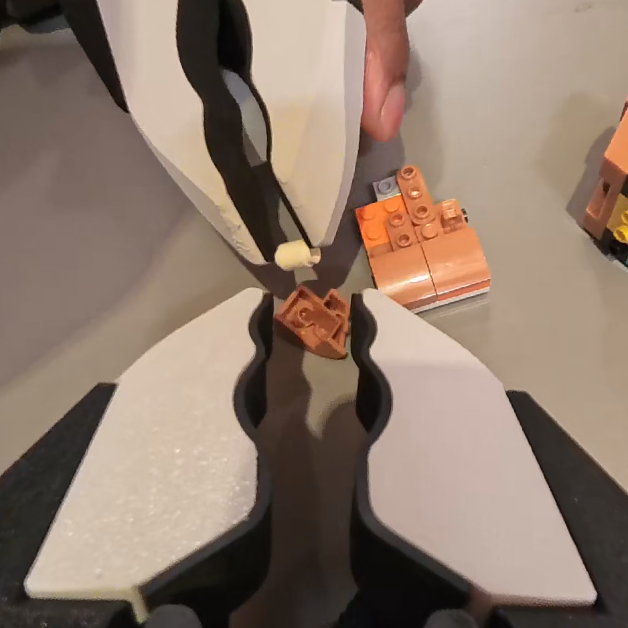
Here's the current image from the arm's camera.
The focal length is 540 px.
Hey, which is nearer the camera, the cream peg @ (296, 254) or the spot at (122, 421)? The spot at (122, 421).
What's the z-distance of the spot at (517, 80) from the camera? 19.8 centimetres.
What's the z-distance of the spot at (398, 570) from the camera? 6.9 centimetres.
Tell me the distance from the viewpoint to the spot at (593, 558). 6.7 centimetres.
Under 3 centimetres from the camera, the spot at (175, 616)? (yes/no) No.
